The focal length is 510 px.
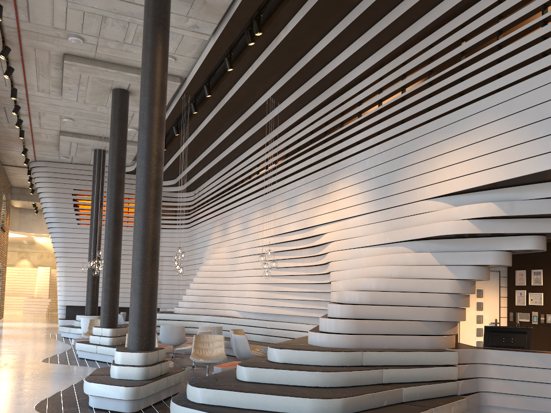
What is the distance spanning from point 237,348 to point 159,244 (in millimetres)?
3223

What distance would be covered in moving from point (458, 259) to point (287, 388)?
2843 mm

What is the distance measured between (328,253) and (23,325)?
15.7 meters

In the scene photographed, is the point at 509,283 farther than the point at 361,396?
Yes

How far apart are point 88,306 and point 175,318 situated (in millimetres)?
3420

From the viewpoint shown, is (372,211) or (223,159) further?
(223,159)

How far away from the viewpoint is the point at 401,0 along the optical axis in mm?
7286

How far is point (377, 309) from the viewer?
630cm

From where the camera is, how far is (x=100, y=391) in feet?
20.1

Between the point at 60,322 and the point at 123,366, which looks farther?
the point at 60,322

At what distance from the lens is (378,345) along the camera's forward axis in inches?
239

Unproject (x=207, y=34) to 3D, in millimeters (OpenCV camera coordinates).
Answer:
(-1180, -2962, 9181)

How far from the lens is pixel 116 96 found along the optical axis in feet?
37.9

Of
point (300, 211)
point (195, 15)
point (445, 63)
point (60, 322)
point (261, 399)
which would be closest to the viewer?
point (261, 399)

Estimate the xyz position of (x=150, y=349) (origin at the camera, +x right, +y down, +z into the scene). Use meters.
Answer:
(-1.71, 1.96, 6.77)

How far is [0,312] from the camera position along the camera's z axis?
844 inches

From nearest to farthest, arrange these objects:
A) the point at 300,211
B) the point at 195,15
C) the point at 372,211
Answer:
the point at 372,211
the point at 195,15
the point at 300,211

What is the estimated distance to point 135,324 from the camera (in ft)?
22.1

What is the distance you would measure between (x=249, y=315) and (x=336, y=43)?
23.2ft

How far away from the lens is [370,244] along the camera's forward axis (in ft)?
25.9

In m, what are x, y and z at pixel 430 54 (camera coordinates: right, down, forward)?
(2.13, -2.07, 7.26)

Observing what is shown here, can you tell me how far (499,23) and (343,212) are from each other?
12.3 feet

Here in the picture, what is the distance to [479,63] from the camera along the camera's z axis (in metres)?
6.33
